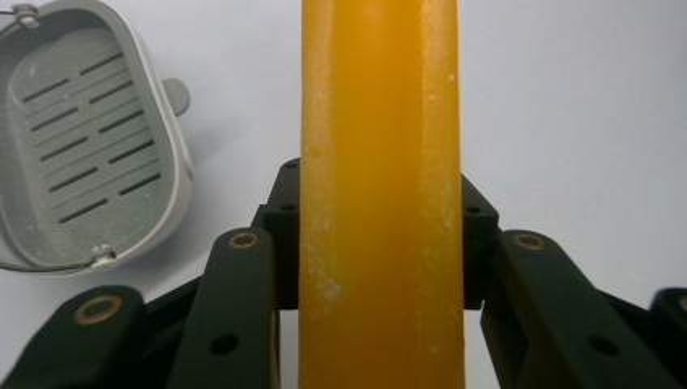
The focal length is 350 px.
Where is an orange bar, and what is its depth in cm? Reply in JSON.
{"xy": [381, 195], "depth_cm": 7.1}
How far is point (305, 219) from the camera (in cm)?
7.4
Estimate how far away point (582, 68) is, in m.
0.27
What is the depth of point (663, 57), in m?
0.28
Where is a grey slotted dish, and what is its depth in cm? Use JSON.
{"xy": [88, 136], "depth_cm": 16.5}
